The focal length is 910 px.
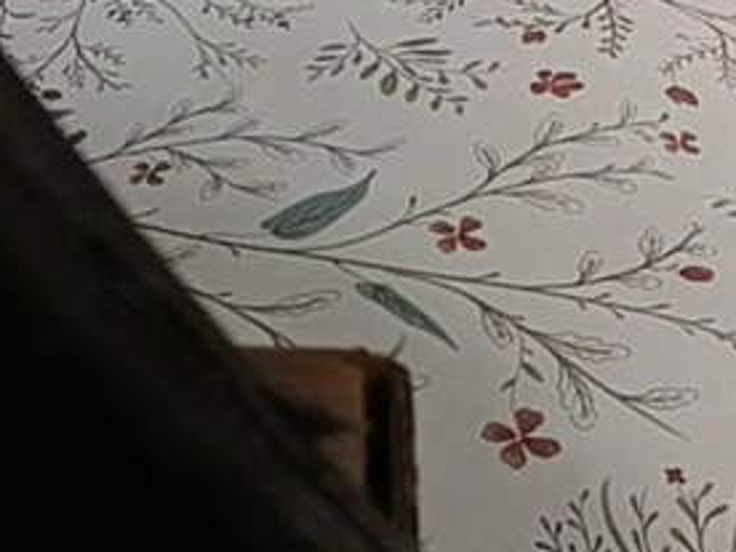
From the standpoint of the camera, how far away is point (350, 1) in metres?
0.319

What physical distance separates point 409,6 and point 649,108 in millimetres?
101

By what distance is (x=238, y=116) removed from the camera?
0.864ft

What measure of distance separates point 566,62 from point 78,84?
0.522ft

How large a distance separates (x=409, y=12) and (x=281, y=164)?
100mm

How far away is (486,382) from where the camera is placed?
0.602 ft

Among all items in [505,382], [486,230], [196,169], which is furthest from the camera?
[196,169]

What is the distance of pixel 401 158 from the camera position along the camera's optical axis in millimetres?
244

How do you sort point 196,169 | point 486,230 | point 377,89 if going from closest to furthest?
1. point 486,230
2. point 196,169
3. point 377,89

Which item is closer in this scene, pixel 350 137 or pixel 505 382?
pixel 505 382

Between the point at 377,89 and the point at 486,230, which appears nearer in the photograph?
the point at 486,230

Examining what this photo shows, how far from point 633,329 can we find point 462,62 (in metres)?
0.123

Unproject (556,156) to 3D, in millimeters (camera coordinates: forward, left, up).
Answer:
(242, -51, 32)

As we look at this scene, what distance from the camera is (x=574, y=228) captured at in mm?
219

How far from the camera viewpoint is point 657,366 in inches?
7.24

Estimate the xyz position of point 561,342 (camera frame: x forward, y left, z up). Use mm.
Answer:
(191, -41, -15)

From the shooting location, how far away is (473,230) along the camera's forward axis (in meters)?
0.221

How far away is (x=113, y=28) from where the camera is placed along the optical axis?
1.027ft

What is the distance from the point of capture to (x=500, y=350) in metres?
0.190

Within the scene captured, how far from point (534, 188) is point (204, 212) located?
8.5 cm

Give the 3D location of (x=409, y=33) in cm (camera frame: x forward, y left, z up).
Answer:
(30.0, -1.4, 8.2)

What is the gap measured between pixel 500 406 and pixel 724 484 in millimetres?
47
